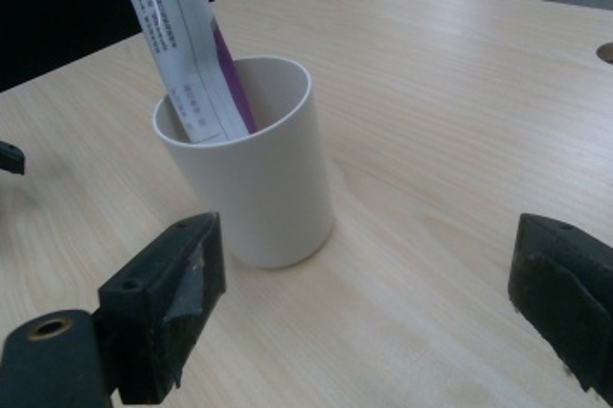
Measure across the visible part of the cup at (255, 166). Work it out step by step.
Actual size ≈ 6.6 cm
Edge pixels: (198, 197), (317, 134)
Size in pixels = √((317 - 198)² + (197 - 134)²) = 135 px
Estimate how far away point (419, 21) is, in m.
0.429
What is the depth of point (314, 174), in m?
0.191
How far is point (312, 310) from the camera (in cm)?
20.2
